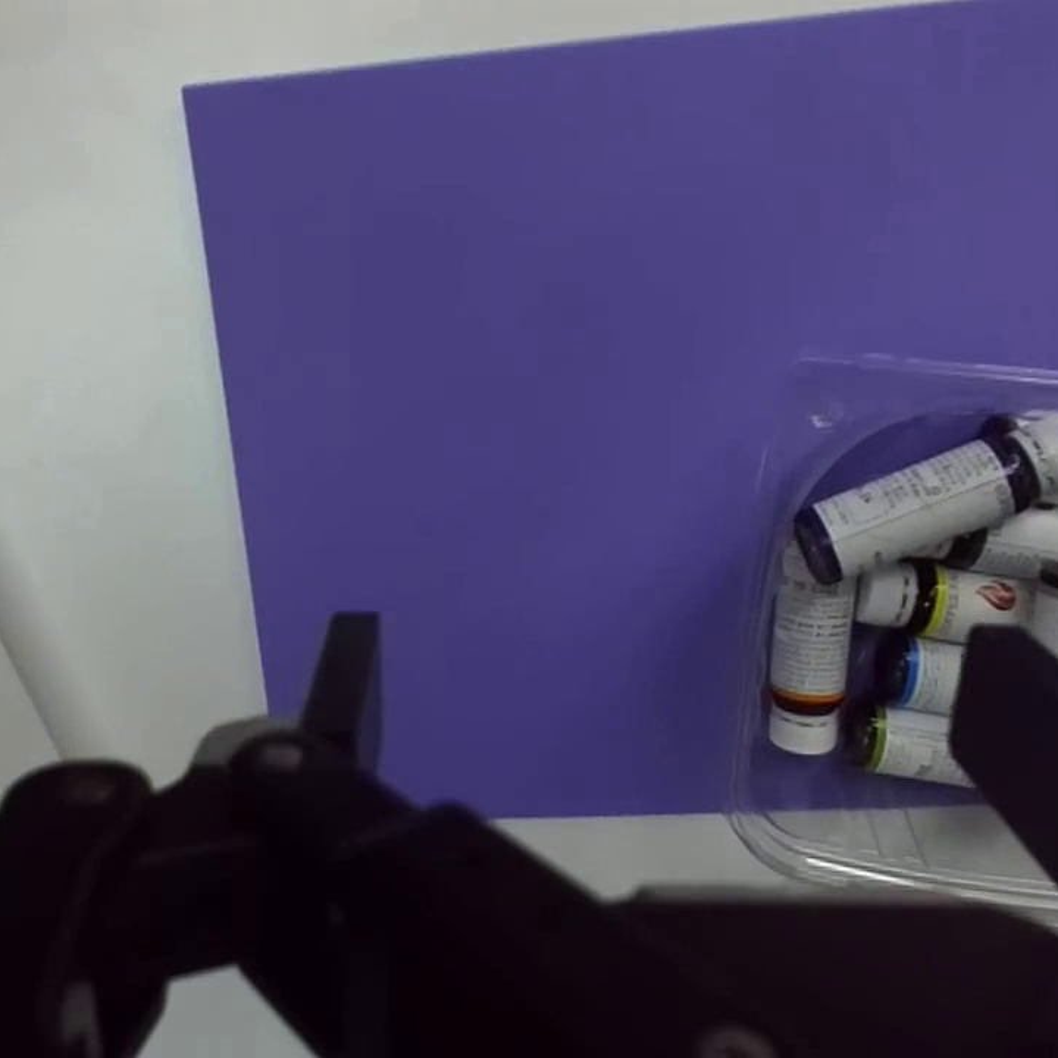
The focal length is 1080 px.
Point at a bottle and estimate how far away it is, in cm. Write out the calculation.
Pixel: (954, 494)
Edges: (927, 460), (960, 532)
Apparent size = √((960 - 927)² + (532 - 460)²) = 79 px
True size ≈ 2.2 cm
Depth = focal length · true size / apparent size = 1080 · 2.2 / 79 = 30.1 cm
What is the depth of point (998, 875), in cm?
37.2
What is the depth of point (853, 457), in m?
0.34
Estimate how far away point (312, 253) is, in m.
0.34
